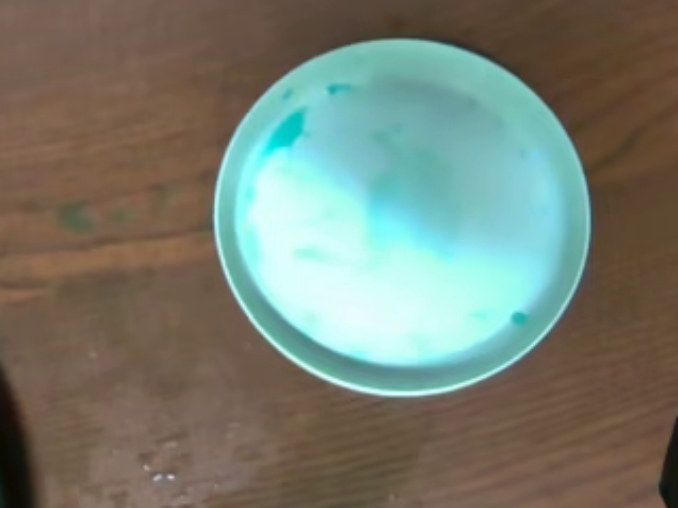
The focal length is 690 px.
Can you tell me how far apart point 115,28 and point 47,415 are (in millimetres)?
229

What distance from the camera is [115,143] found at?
39.0 centimetres

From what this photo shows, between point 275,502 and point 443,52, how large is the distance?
24.7cm

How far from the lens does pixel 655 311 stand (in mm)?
358

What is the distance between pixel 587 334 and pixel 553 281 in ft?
0.111

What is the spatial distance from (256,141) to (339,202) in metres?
0.056

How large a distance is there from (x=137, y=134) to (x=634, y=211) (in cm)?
27.8

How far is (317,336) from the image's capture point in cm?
35.0

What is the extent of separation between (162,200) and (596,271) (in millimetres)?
235

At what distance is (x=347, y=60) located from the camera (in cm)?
37.2

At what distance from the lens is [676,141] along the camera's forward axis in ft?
1.251

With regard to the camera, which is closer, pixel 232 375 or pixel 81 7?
pixel 232 375

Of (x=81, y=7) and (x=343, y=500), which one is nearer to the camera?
(x=343, y=500)

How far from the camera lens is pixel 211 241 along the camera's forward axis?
0.374 metres

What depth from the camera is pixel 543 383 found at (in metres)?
0.351

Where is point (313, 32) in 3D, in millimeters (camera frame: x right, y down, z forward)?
(-15, -132, 405)

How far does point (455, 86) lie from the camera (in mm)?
374

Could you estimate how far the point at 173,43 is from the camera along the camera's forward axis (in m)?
0.406

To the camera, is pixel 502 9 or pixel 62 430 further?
pixel 502 9

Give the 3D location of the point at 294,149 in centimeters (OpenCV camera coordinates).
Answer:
(-2.5, -5.7, 37.3)

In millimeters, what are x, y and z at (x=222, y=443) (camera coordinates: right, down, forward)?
(-59, 94, 347)
